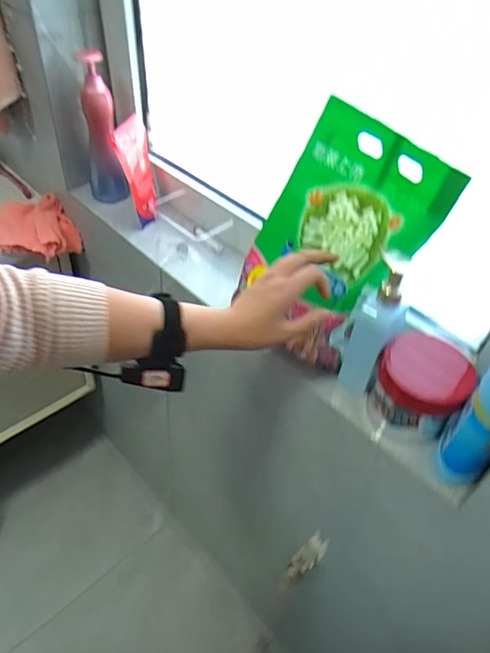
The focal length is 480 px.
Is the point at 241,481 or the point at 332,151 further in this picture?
the point at 241,481

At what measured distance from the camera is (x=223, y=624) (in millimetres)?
1174

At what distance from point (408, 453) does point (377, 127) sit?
37.4 centimetres

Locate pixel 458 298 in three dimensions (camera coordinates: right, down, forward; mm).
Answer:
(297, -39, 664)

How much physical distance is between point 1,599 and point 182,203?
42.58 inches

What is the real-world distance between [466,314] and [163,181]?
0.540 meters

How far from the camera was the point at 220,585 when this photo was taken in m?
1.211

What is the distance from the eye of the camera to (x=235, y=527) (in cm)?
116.4

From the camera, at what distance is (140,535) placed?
1.275m

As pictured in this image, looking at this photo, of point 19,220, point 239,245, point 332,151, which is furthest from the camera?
point 19,220

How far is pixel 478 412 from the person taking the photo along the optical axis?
1.517ft

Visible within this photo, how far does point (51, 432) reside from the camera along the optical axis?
4.969ft

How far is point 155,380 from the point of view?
1.702ft

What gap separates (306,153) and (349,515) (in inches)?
28.48

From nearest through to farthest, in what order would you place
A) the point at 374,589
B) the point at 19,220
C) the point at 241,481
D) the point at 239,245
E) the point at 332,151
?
the point at 332,151
the point at 239,245
the point at 19,220
the point at 374,589
the point at 241,481

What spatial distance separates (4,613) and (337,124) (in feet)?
4.333

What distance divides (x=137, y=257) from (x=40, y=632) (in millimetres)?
979

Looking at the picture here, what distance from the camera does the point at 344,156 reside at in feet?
1.850

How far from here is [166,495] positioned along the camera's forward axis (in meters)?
1.274

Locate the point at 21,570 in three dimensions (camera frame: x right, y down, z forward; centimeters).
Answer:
(-57.7, 62.8, 123.0)

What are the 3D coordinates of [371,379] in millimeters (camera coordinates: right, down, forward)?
(157, 66, 594)

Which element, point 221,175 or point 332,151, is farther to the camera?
point 221,175

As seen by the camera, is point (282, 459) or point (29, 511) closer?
point (282, 459)
